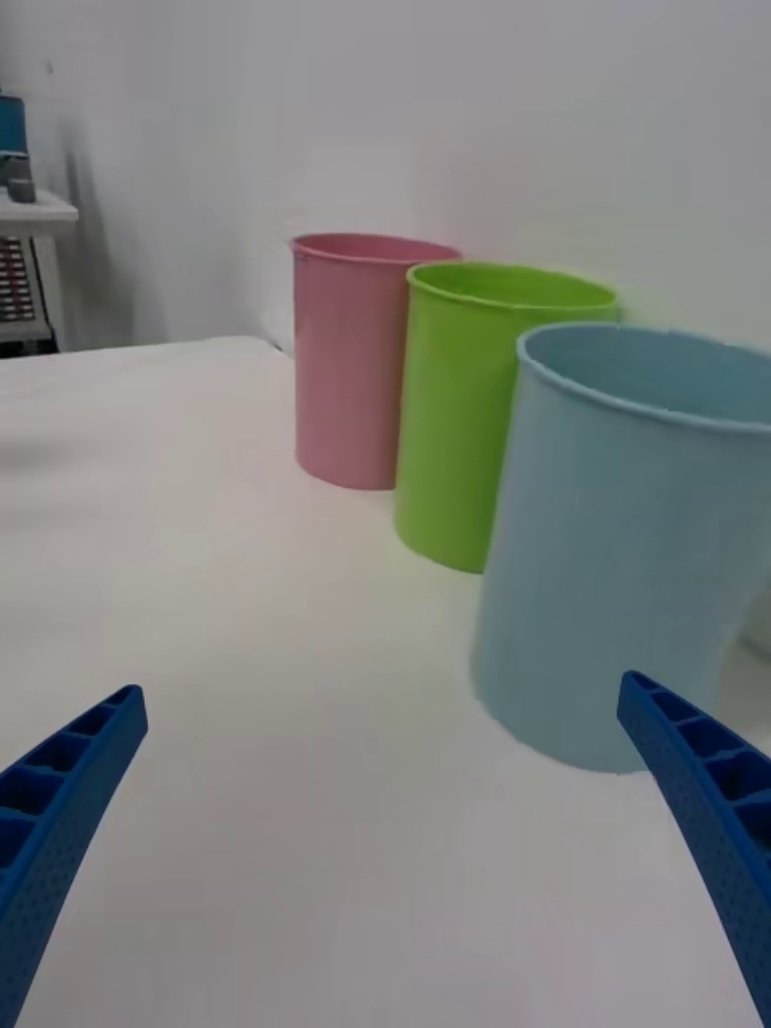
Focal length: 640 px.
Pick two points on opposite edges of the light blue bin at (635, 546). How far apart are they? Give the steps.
True span ≈ 26.7 cm
Edge pixels: (598, 772), (663, 332)
Apparent span = √((663 − 598)² + (772 − 332)²) = 445 px
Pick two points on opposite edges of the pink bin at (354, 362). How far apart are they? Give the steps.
True span ≈ 26.5 cm
Edge pixels: (329, 483), (379, 235)
Apparent span = √((379 − 329)² + (483 − 235)²) = 253 px
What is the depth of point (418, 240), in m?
0.68
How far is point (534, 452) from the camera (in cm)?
31.2
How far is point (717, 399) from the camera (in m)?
0.38
